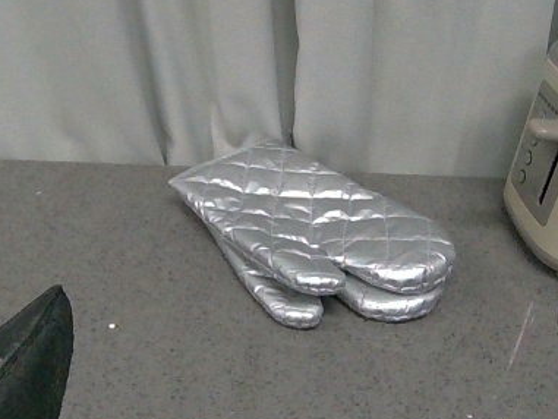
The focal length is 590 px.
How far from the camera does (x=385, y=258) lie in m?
0.49

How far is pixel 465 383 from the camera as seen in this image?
1.469 feet

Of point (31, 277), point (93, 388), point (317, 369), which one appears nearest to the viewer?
point (93, 388)

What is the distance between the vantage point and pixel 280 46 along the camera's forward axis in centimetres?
62.0

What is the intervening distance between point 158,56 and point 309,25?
168 millimetres

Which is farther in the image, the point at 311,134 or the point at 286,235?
the point at 311,134

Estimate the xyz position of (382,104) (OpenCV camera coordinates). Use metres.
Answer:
(0.116, -0.117, 0.655)

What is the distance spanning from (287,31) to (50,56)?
0.26 metres

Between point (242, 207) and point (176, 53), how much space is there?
194 mm

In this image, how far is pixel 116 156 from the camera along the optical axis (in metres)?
0.69

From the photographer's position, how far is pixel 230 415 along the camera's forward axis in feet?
1.35

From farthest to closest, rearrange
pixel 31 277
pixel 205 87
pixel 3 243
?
pixel 205 87
pixel 3 243
pixel 31 277

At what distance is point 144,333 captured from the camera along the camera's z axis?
1.545ft

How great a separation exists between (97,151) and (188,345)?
321mm

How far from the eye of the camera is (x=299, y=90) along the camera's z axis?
2.062ft

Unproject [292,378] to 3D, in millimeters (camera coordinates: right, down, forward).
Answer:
(10, 126, 442)

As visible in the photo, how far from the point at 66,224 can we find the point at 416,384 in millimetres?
367

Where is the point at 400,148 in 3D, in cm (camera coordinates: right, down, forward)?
(14.1, -7.1, 68.8)

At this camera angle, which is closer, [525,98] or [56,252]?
[56,252]

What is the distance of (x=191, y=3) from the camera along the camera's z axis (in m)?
0.60

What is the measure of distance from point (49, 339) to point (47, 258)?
1.607ft

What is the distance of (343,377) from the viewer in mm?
447

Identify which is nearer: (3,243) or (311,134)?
(3,243)
